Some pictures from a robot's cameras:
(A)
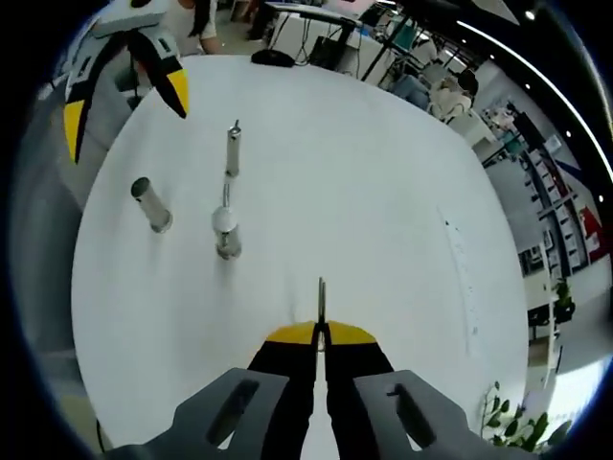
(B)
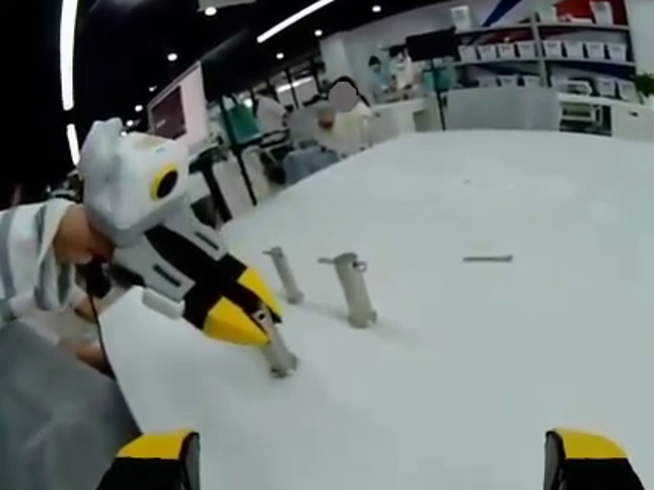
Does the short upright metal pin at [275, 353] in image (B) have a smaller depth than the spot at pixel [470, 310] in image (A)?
yes

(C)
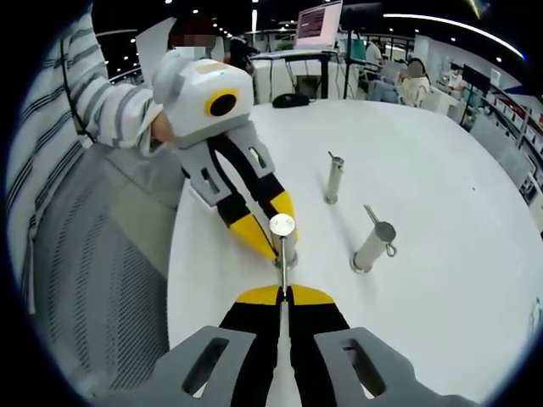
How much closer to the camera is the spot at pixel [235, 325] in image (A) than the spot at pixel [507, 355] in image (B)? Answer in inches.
1.5 inches

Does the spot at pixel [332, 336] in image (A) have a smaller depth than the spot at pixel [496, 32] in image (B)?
yes

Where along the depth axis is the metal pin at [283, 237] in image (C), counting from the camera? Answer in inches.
approximately 5.2 inches

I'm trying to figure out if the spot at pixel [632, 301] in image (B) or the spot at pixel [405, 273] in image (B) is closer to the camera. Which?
the spot at pixel [632, 301] in image (B)

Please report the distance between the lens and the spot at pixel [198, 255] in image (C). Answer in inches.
approximately 7.5 inches

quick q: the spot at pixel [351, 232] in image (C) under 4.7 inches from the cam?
no

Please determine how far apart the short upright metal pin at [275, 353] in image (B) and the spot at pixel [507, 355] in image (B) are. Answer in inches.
approximately 6.9 inches

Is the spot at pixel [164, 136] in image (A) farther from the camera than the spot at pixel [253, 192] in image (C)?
yes

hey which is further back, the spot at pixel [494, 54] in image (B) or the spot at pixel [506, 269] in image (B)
the spot at pixel [494, 54] in image (B)

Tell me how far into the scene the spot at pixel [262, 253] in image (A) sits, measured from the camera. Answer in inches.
approximately 7.8 inches

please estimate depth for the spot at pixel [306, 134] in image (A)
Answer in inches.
approximately 11.3 inches

